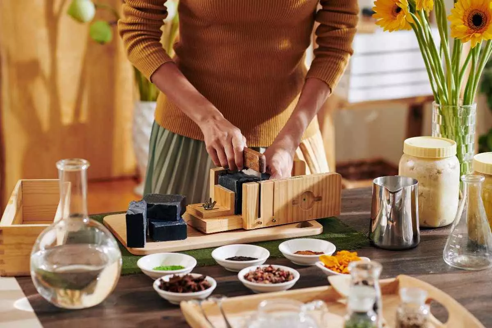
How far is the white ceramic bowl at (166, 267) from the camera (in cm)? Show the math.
Opposite edges: (140, 269), (195, 258)
True span ≈ 8.9 cm
Apparent span = sqrt((195 - 140)^2 + (269 - 258)^2) = 56 px
Focal length ≈ 1140 px
Distance from the camera = focal length * true span / apparent span = 1140 * 8.9 / 56 = 181.2 cm
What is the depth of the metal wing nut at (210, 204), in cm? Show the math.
Opposite edges: (204, 209), (216, 200)
True span ≈ 2.6 cm
Apparent span = sqrt((216 - 204)^2 + (209 - 200)^2) = 15 px
Distance from the camera = focal length * true span / apparent span = 1140 * 2.6 / 15 = 197.6 cm
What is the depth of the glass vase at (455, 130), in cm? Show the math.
Opposite edges: (462, 105), (460, 175)
True span ≈ 12.7 cm
Apparent span = sqrt((462 - 460)^2 + (175 - 105)^2) = 70 px
Distance from the camera = focal length * true span / apparent span = 1140 * 12.7 / 70 = 206.8 cm
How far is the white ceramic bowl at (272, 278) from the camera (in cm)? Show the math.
Opposite edges: (240, 280), (300, 275)
True span ≈ 9.1 cm
Apparent span = sqrt((300 - 240)^2 + (280 - 275)^2) = 60 px
Distance from the camera = focal length * true span / apparent span = 1140 * 9.1 / 60 = 172.9 cm
